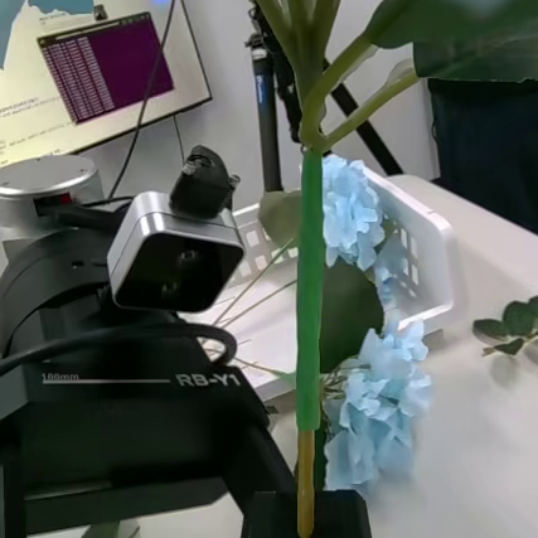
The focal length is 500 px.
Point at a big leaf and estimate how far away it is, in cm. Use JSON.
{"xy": [349, 304], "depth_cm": 44.1}
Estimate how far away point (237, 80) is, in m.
2.06
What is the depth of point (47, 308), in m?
0.22
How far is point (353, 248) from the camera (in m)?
0.56
